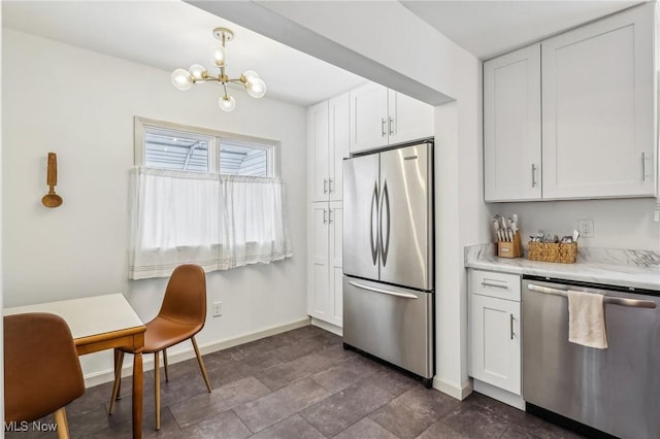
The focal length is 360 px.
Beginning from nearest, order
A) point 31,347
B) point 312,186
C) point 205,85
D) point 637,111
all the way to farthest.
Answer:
point 31,347 < point 637,111 < point 205,85 < point 312,186

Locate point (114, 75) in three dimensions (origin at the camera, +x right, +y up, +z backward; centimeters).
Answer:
(-167, 112, -277)

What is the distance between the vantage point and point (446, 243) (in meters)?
2.54

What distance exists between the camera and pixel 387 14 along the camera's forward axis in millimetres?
1950

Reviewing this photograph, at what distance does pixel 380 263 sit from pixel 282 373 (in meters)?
1.18

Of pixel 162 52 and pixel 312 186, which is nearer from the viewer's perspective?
pixel 162 52

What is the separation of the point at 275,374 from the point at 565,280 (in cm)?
214

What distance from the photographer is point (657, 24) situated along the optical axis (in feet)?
6.66

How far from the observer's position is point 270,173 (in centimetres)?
377

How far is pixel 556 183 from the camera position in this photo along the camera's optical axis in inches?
93.9

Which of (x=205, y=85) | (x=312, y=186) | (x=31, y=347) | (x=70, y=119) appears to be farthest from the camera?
(x=312, y=186)

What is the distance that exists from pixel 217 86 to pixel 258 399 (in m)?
2.68

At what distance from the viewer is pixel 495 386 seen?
7.99 ft

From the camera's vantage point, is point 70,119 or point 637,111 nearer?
point 637,111

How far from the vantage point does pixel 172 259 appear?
3008 mm

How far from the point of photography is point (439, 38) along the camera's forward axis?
233 cm

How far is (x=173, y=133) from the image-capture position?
3115 mm

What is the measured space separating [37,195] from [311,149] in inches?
95.1

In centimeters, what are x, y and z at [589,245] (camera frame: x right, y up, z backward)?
(182, -18, -251)

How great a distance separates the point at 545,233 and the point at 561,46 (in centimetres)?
130

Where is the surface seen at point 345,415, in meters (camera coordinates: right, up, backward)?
(0.10, -1.25, -2.27)

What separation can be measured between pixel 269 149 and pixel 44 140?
1.88 metres

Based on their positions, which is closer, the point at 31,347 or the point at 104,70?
the point at 31,347
